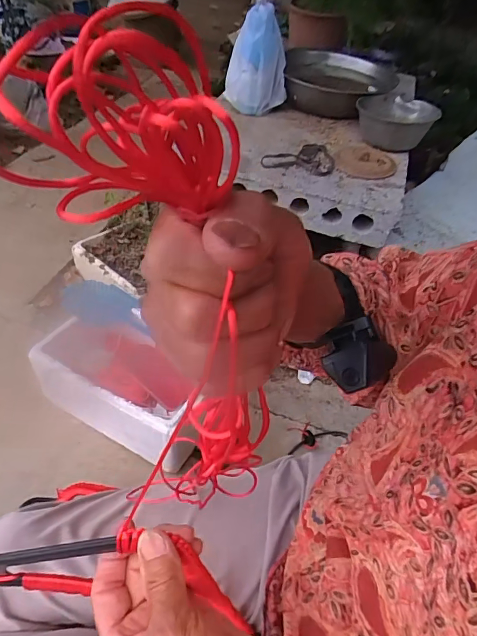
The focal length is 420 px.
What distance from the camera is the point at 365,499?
34.5cm

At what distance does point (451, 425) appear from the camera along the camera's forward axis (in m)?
0.260

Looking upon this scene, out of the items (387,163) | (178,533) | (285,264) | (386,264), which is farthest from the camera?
(387,163)

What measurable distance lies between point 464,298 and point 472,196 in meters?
0.882

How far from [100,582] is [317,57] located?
128.7 cm

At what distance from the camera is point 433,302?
1.008 feet

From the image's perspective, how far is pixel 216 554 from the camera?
1.307 feet

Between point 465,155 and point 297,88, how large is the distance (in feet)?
1.584

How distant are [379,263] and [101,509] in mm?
346

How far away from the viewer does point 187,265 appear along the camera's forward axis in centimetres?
14.8

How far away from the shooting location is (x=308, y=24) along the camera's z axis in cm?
118.1

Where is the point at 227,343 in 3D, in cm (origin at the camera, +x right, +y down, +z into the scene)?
(-0.4, 1.0, 16.1)

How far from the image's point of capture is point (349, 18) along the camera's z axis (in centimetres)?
123.3

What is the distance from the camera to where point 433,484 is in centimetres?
24.7

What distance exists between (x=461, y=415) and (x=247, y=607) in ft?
0.910

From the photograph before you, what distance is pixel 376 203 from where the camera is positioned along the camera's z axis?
0.784 meters

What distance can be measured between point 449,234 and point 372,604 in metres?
0.865

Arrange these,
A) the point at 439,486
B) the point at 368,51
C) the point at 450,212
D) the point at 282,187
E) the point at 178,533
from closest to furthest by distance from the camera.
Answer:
the point at 439,486, the point at 178,533, the point at 282,187, the point at 450,212, the point at 368,51

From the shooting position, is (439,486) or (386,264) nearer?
(439,486)

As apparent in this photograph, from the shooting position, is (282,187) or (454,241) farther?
(454,241)

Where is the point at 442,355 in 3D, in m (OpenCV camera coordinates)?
(0.138, 0.025, 0.286)

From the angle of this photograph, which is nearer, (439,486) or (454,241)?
(439,486)

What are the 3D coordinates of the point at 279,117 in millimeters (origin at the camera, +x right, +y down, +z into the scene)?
(100, -490, 1039)
